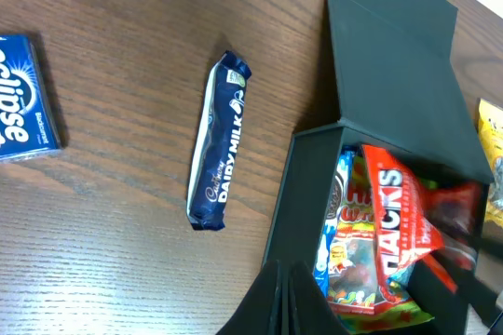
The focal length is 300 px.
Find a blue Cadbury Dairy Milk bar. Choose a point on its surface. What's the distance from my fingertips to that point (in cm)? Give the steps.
Where the fingertips would meet: pixel (280, 274), depth ≈ 9.5 cm
Blue Cadbury Dairy Milk bar: pixel (218, 139), depth ≈ 24.7 cm
Forward = object depth − fingertip depth = 24.7 − 9.5 = 15.2 cm
Right of the fingertips ≈ -5.2 cm
Down from the fingertips ≈ -5.7 cm
Distance = √(forward² + right² + down²) = √(15.2² + (-5.2)² + (-5.7)²) = 17.0 cm
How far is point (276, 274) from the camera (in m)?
0.080
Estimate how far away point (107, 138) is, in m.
0.234
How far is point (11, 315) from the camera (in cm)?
20.9
